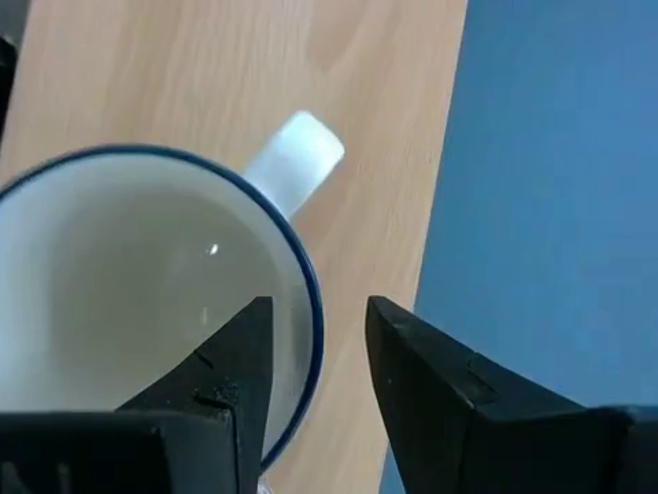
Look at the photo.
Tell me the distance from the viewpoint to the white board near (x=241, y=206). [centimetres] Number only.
Not visible.

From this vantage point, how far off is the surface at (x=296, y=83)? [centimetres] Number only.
21.1

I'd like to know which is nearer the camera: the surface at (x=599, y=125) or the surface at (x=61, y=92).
surface at (x=61, y=92)

